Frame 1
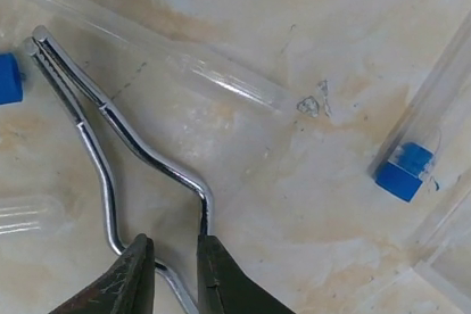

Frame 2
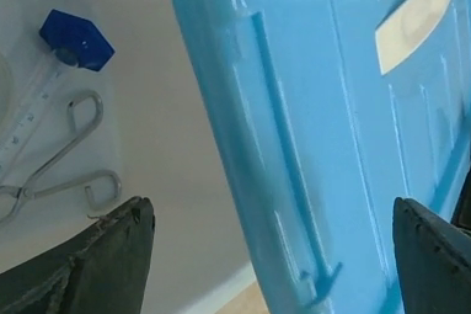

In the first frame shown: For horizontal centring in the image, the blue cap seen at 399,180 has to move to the left.
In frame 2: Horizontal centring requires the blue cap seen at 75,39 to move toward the right.
